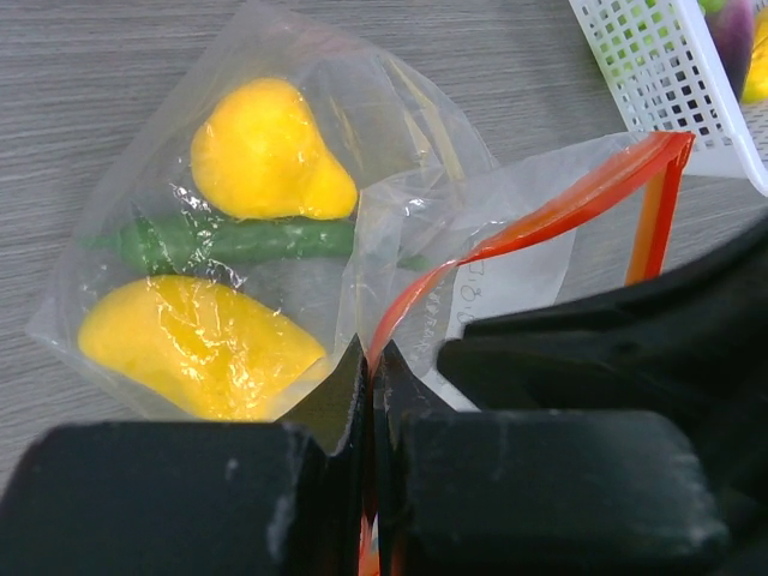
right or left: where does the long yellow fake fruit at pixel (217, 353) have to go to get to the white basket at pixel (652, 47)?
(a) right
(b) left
a
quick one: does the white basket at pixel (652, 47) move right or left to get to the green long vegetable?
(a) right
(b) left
b
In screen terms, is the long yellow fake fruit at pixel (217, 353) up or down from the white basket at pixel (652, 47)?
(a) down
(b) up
a
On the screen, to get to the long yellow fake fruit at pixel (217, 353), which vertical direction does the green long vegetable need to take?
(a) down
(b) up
a
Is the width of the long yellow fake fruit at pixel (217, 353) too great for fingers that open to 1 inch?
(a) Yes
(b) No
a
